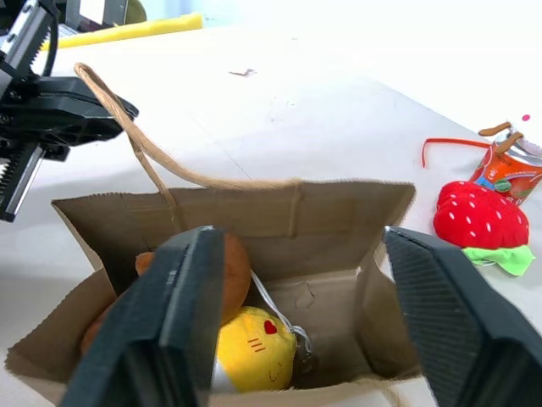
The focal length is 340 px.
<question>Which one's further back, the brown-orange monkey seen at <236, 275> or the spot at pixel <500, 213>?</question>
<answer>the spot at pixel <500, 213></answer>
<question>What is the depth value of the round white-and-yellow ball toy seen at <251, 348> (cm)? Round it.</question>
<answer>approx. 20 cm</answer>
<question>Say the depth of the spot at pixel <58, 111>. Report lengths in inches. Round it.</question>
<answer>approx. 7 in</answer>
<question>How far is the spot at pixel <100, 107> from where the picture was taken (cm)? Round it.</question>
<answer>approx. 17 cm</answer>
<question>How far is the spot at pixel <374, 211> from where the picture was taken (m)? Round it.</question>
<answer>approx. 0.23 m</answer>
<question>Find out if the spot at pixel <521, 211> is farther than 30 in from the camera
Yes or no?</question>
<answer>no</answer>
